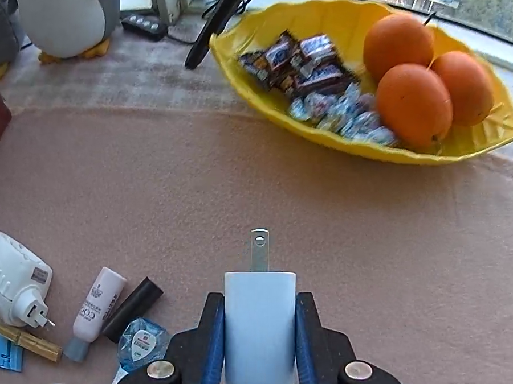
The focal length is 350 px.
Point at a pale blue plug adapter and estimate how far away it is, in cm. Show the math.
Location: (259, 337)
Opposite edges: (225, 320), (294, 320)
Apparent span = 294 - 225 = 69 px
Actual span ~ 2.0 cm
Depth = focal length * actual span / apparent span = 350 * 2.0 / 69 = 10.1 cm
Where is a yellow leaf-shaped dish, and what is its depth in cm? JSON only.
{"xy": [473, 144], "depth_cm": 28.2}
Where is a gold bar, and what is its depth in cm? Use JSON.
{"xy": [27, 340], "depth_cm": 20.6}
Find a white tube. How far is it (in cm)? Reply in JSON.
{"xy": [97, 307], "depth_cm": 22.0}
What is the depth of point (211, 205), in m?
0.277
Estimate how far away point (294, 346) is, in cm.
9.9
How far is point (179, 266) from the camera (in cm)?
25.4
